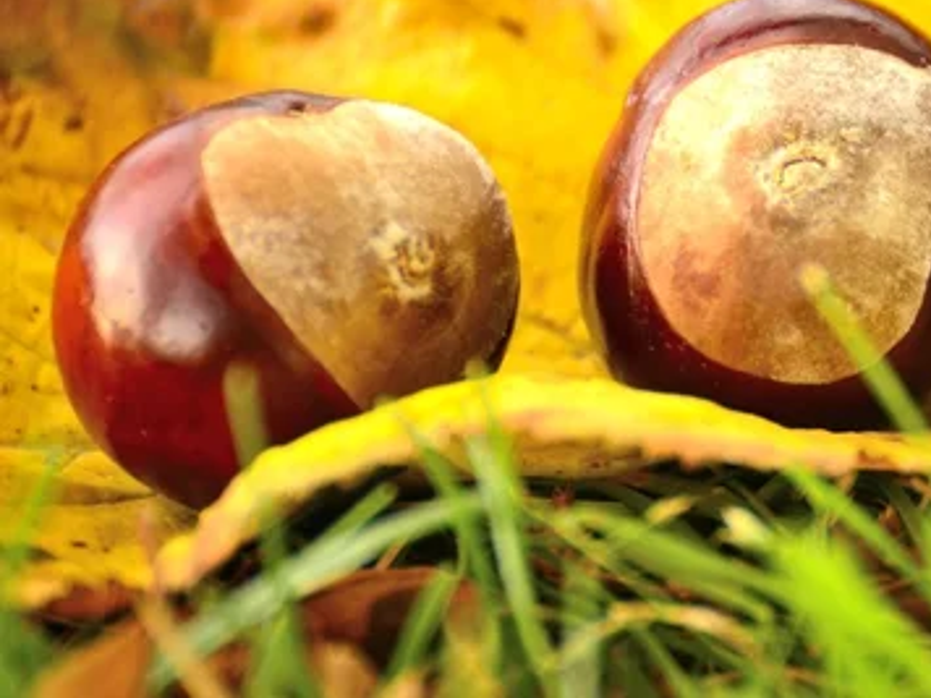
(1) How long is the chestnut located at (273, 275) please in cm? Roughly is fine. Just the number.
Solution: 3
